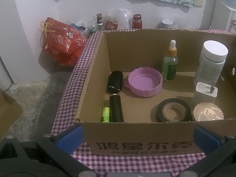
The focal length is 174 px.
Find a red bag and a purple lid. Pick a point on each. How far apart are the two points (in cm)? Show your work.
Red bag: at (63, 41), depth ≈ 94.7 cm
Purple lid: at (145, 81), depth ≈ 42.5 cm
Difference in the image plane ≈ 53.1 cm
Depth difference = 94.7 - 42.5 = 52.2 cm
Total distance = sqrt(difference in the image plane^2 + depth difference^2) = sqrt(53.1^2 + 52.2^2) = 74.5 cm
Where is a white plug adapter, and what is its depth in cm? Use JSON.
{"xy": [204, 93], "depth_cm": 35.1}
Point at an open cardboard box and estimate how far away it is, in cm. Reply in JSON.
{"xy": [137, 135], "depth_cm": 23.9}
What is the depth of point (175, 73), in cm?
46.1
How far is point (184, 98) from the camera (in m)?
0.407
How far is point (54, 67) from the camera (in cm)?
117.6
